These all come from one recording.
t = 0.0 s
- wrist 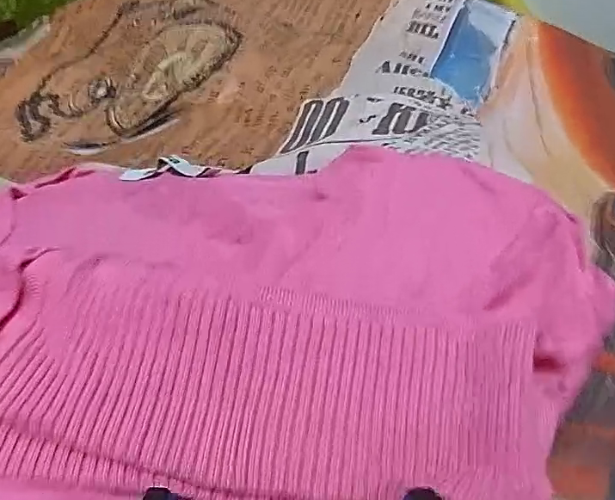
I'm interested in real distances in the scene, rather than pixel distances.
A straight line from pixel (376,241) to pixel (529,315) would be 2.4 inches long.
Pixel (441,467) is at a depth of 4.5 inches.
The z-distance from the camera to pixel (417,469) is 4.5 inches.
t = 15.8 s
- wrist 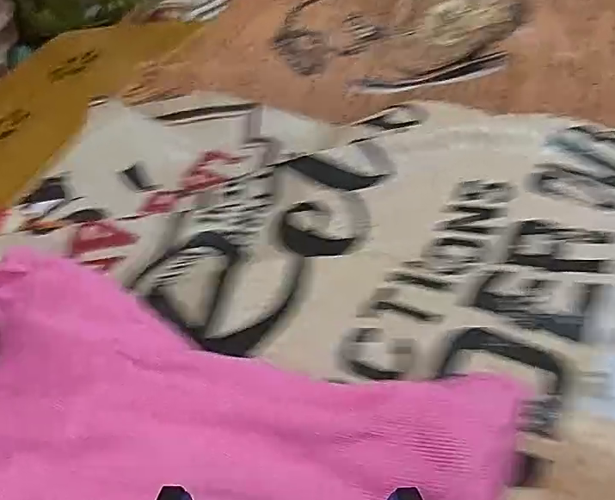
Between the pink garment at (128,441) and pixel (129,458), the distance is 0.2 inches.
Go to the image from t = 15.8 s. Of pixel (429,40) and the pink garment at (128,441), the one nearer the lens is the pink garment at (128,441).
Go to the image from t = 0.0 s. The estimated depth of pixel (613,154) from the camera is 12.8 inches.
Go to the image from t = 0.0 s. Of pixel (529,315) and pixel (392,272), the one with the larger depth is pixel (392,272).
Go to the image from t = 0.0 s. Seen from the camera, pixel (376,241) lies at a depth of 7.4 inches.
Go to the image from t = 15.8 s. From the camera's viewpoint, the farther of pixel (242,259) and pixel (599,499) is pixel (242,259).
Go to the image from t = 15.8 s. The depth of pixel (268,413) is 5.4 inches.
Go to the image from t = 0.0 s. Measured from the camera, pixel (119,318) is 5.6 inches away.
